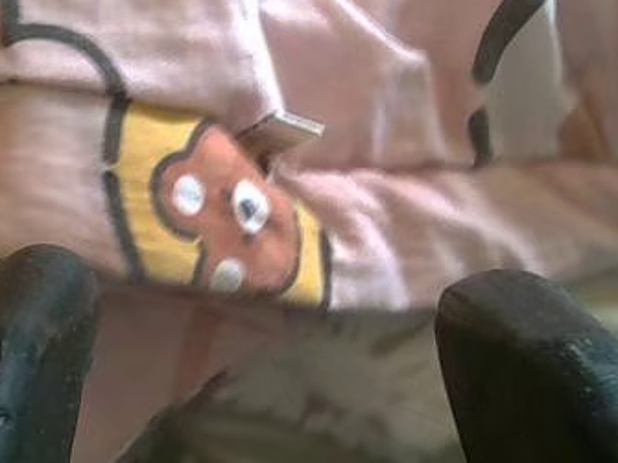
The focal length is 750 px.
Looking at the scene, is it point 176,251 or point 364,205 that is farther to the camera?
point 364,205

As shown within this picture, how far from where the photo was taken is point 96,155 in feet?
0.53

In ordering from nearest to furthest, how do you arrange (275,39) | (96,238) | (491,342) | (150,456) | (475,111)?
(491,342) → (96,238) → (275,39) → (475,111) → (150,456)

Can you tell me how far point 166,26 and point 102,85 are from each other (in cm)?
2.3

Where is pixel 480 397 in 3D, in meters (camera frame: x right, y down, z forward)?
(0.020, 0.020, 0.092)

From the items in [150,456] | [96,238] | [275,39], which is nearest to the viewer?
[96,238]

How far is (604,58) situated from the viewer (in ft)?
0.79

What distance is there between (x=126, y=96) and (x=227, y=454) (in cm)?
21.0

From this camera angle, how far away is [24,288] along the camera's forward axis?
0.08 metres

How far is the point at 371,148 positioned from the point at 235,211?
0.06m

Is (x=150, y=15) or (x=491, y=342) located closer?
(x=491, y=342)

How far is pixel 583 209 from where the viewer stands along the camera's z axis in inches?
9.90

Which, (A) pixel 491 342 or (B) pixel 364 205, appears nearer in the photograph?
(A) pixel 491 342

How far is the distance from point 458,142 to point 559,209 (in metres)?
0.04

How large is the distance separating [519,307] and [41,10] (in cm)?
12.4

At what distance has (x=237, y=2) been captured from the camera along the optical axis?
187 millimetres

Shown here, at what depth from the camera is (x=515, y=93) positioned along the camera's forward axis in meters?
0.24

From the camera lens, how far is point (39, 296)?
0.08 metres

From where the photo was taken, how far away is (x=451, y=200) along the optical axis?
236mm

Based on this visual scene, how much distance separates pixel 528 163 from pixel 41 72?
155 millimetres

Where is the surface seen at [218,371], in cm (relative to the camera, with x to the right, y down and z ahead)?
(-3.3, 5.1, 26.6)

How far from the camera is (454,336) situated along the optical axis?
0.328 ft

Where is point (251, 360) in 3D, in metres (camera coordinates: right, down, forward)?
(-0.021, 0.046, 0.263)
